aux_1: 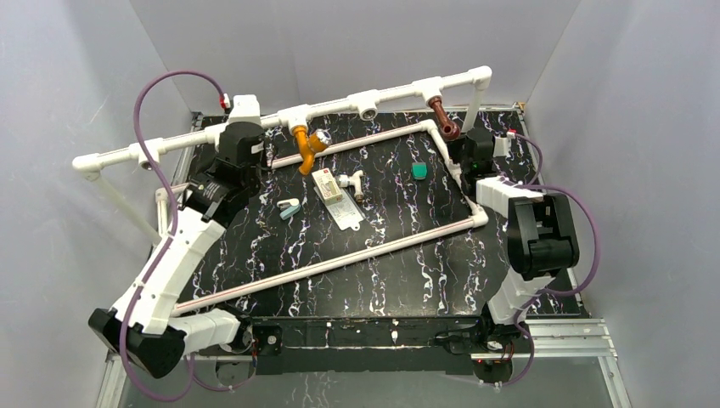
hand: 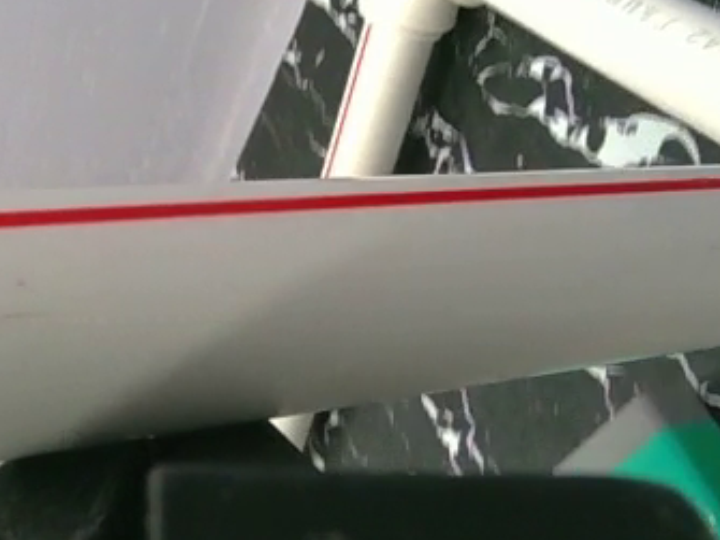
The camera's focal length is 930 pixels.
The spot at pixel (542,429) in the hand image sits 30.3 centimetres from the camera.
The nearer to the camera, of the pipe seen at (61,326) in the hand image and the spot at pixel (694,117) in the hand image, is the pipe seen at (61,326) in the hand image.
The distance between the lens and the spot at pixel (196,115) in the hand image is 46.4 centimetres.
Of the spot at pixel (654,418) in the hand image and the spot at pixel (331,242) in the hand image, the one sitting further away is the spot at pixel (654,418) in the hand image.
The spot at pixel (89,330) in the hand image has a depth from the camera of 8.5 centimetres.
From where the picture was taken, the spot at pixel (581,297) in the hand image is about 11.6 centimetres away.
